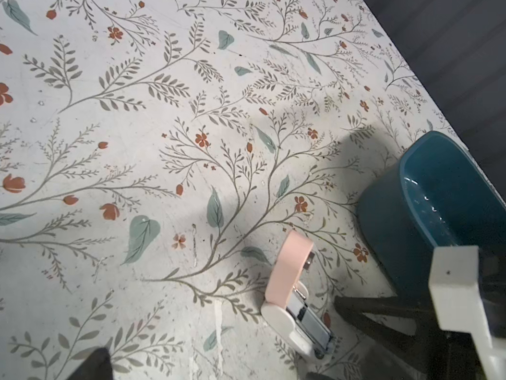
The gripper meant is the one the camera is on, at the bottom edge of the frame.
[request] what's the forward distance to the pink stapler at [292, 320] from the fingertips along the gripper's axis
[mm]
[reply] The pink stapler at [292, 320] is 92 millimetres ahead.
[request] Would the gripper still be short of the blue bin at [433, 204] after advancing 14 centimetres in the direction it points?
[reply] yes
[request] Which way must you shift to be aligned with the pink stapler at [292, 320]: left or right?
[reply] Right!
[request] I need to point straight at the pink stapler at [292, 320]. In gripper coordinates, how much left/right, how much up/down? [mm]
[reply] You'd move 39 millimetres right and 88 millimetres down.
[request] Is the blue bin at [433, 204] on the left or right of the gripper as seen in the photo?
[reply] Right, I think.
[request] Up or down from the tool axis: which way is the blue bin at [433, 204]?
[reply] You'd move down.
